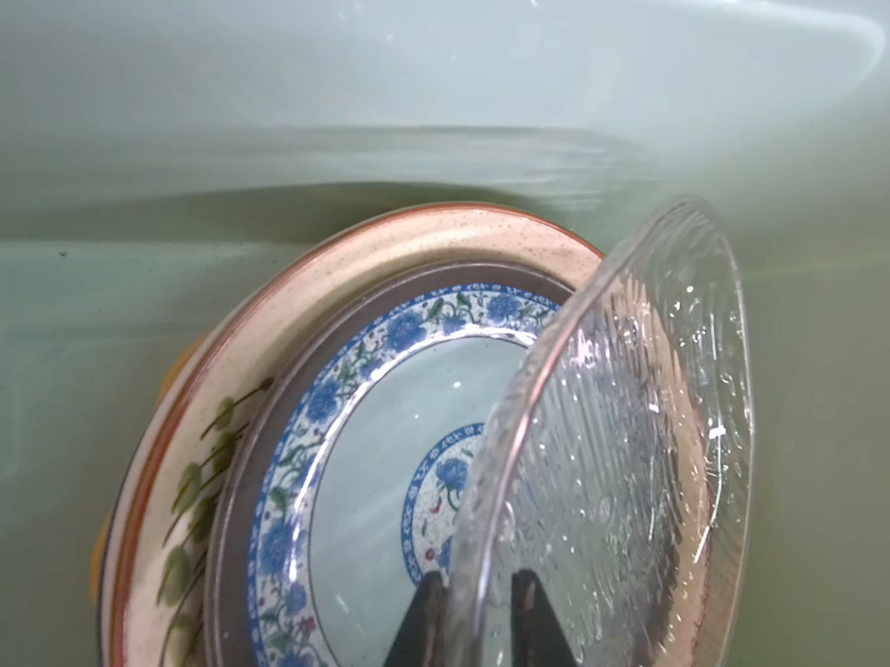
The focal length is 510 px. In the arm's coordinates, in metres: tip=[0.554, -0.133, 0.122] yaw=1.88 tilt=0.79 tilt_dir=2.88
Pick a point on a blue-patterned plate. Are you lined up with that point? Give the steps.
Blue-patterned plate: at (341, 499)
Going straight down, the gripper lands at: (375, 529)
Gap right in the picture ≈ -0.011 m
Gap up in the picture ≈ 0.009 m
Picture right, in the arm's axes = (cos(yaw), sin(yaw)) = (cos(1.88), sin(1.88)) = (-0.304, 0.953)
Picture up, in the arm's axes = (-sin(yaw), cos(yaw)) = (-0.953, -0.304)
Move = gap right × picture right + gap up × picture up = -0.011 × (-0.304, 0.953) + 0.009 × (-0.953, -0.304) = (-0.005, -0.013) m
Target = tip + move = (0.554, -0.133) + (-0.005, -0.013) = (0.549, -0.146) m
Distance to move = √((-0.005)² + (-0.013)²) = 0.014 m
Lined up (within 0.02 m)? 0.014 < 0.02, so yes
